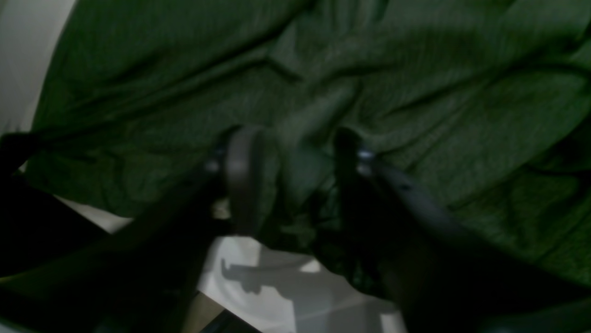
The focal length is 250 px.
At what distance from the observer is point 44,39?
307 mm

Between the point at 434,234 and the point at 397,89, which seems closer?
the point at 434,234

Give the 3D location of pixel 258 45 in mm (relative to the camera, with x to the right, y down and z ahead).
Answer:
(-26, -84, 176)

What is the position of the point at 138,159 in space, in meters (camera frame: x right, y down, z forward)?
(-0.134, -0.006, 0.217)

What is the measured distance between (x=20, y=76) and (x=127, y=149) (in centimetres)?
25.9

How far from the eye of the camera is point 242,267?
8.23 inches

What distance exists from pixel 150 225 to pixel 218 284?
17.6 centimetres

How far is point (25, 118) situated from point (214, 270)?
0.332 metres

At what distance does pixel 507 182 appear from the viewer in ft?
0.436

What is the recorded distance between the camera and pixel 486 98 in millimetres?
136

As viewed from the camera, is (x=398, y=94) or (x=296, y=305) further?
(x=296, y=305)

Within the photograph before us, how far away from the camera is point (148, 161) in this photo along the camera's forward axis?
0.214m

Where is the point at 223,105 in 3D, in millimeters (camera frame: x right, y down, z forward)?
(-55, -46, 193)

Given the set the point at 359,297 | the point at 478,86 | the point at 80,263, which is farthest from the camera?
the point at 359,297

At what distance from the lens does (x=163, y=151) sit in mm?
209

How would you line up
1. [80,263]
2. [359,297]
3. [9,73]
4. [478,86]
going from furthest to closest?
[9,73]
[359,297]
[478,86]
[80,263]

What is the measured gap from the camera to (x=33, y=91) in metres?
0.315

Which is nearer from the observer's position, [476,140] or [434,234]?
[434,234]

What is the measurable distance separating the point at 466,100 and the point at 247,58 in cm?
13.9

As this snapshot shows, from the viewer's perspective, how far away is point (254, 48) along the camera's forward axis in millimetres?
177

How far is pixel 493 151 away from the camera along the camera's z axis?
0.438 feet

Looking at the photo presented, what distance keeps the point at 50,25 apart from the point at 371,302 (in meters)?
0.458

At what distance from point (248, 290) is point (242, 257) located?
26mm
